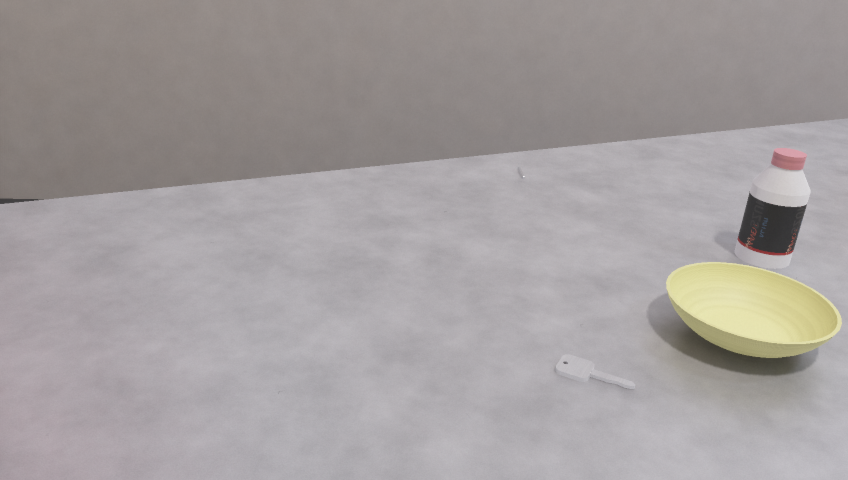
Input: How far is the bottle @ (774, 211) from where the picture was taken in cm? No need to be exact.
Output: 73 centimetres.
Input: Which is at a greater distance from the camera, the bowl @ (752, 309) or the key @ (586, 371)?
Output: The bowl.
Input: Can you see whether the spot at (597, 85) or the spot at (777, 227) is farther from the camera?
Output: The spot at (597, 85).
